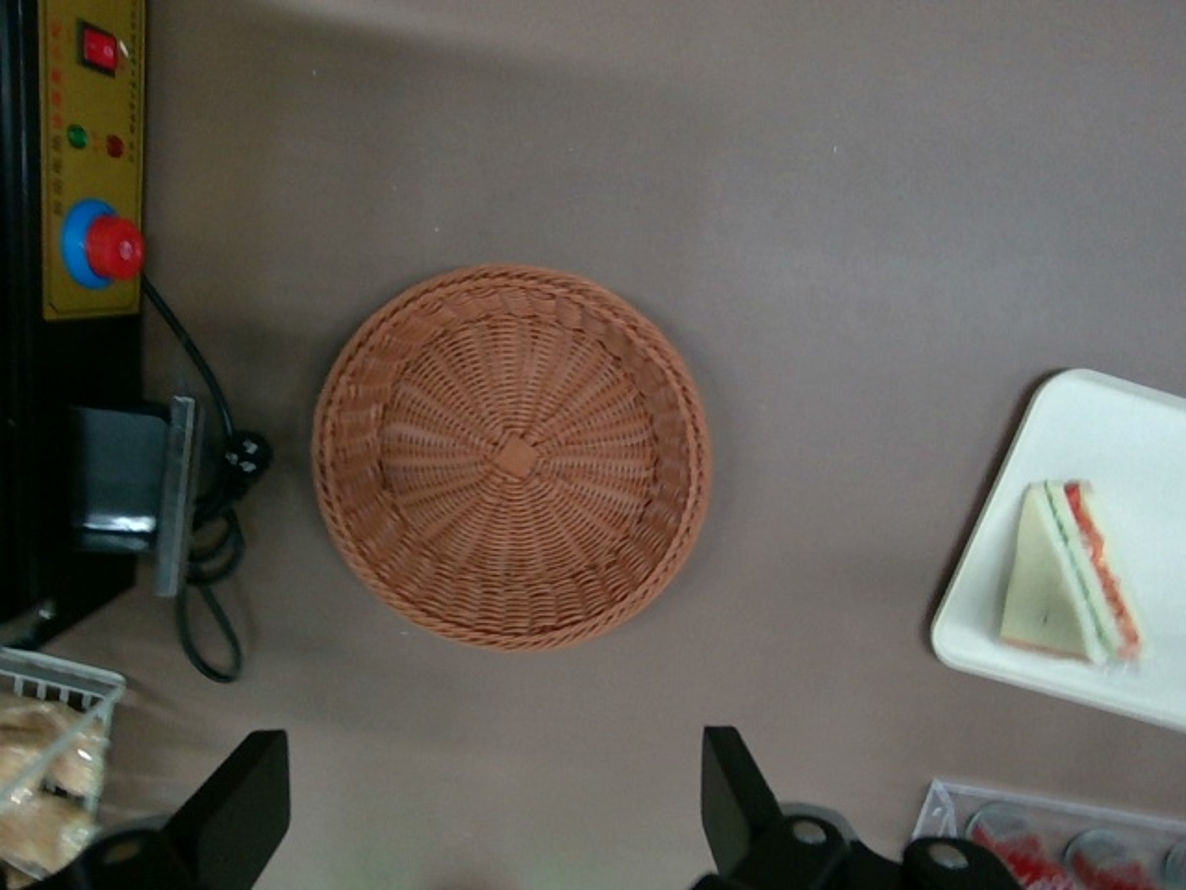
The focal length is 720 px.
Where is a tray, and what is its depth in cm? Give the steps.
Position in the image: (1109, 431)
Edge pixels: (1054, 693), (1138, 386)
Size in pixels = sqrt((1138 - 1054)**2 + (693 - 386)**2) = 318 px
True size ~ 26.9 cm
Distance from the camera = focal length * true size / size in pixels = 720 * 26.9 / 318 = 60.9 cm
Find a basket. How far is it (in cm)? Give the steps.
Position in the image: (512, 431)
Edge pixels: (314, 457), (708, 457)
Size in pixels = 708 - 314 = 394 px
True size ~ 28.7 cm
Distance from the camera = focal length * true size / size in pixels = 720 * 28.7 / 394 = 52.4 cm
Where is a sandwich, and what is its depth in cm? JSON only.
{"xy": [1051, 594], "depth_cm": 58.9}
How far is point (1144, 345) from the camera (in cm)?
55.3
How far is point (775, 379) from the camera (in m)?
0.56
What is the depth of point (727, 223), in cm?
53.3
